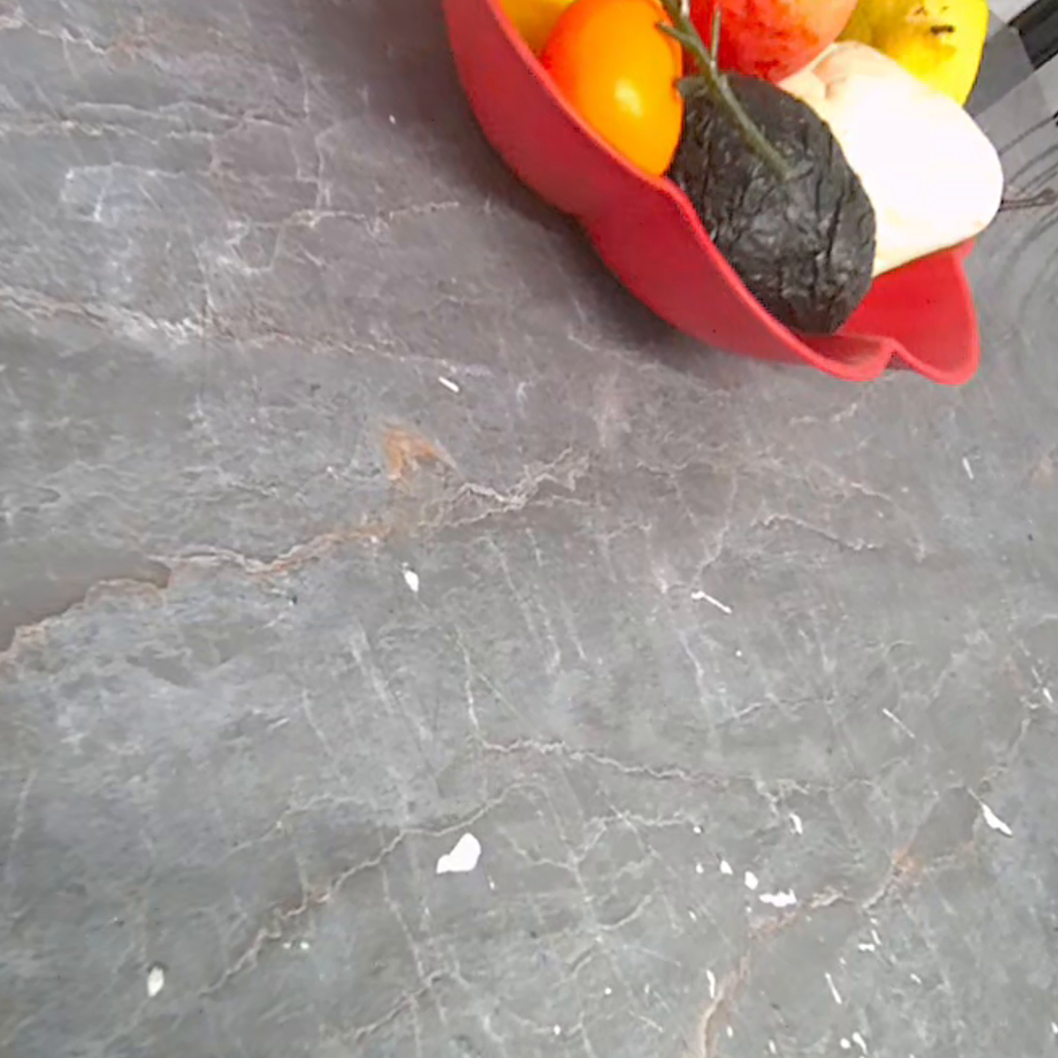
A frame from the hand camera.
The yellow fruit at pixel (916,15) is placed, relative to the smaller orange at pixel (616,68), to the right in this shot.
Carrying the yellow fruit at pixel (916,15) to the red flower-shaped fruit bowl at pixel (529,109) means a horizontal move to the left in the frame.
